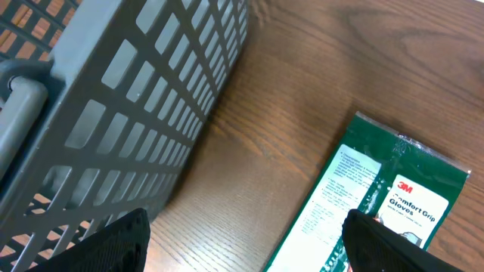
offset from gripper axis to the grey basket at (145, 53):
left: 61 mm, then up: 52 mm
the grey basket at (145, 53) ahead of fingertips along the gripper's axis:
90 mm
